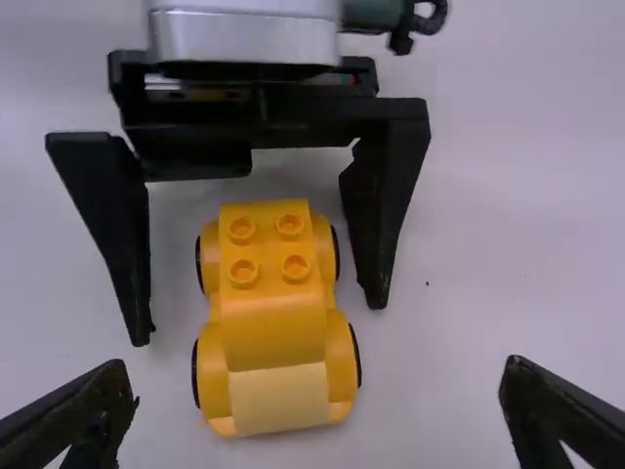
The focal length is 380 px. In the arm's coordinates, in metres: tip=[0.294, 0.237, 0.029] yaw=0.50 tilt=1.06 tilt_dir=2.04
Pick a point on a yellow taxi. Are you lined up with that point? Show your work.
Yellow taxi: at (271, 323)
Going straight down, the gripper lands at: (310, 410)
Offset right in the picture ≈ -0.012 m
Offset up in the picture ≈ 0.020 m
Picture right, in the arm's axes = (cos(yaw), sin(yaw)) = (cos(0.50), sin(0.50)) = (0.878, 0.479)
Picture up, in the arm's axes = (-sin(yaw), cos(yaw)) = (-0.479, 0.878)
Move = offset right * picture right + offset up * picture up = -0.012 * (0.878, 0.479) + 0.020 * (-0.479, 0.878) = (-0.020, 0.012) m
Goal = tip + move = (0.294, 0.237) + (-0.020, 0.012) = (0.274, 0.249) m
Distance to move = sqrt((-0.020)^2 + 0.012^2) = 0.023 m
Lined up (within 0.02 m)? 0.023 >= 0.02, so no
